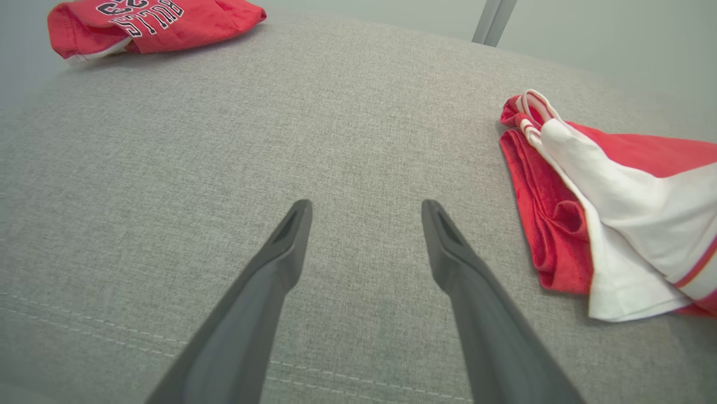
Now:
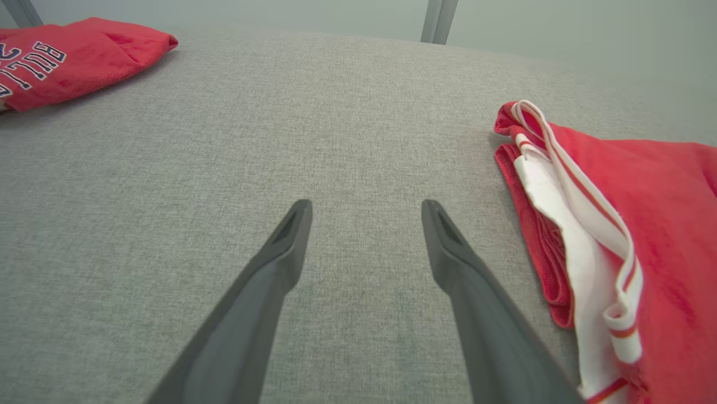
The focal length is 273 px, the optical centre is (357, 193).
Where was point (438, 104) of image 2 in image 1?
[497, 95]
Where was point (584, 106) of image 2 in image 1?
[631, 116]
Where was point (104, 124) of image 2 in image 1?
[211, 73]
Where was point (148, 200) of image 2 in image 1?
[255, 135]
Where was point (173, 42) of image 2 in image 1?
[264, 16]
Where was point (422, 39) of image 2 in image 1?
[474, 40]
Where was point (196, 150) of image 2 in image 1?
[291, 103]
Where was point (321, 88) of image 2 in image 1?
[393, 69]
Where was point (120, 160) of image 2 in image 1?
[229, 102]
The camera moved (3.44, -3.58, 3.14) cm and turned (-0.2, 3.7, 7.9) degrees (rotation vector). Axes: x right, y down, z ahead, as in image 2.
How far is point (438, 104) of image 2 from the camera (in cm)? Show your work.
Same point in image 1: (497, 95)
Lens distortion: small
Without the rotation = (497, 95) rotated by (0.2, -3.7, -7.9) degrees = (461, 80)
Parallax in y = 80 - 104 = -24 px
Pixels from centre = 80 - 193 = -113 px
Depth = (focal length * move down - pixels from centre * move ahead) / parallax = (273 * (-3.58) - (-113) * 3.14) / (-24) = (-977.34 - (-354.82)) / (-24) = -622.52 / (-24) = 25.9 cm
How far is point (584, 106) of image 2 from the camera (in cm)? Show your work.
Same point in image 1: (631, 116)
Lens distortion: too large to triangulate
Depth by eye: about 27.8 cm
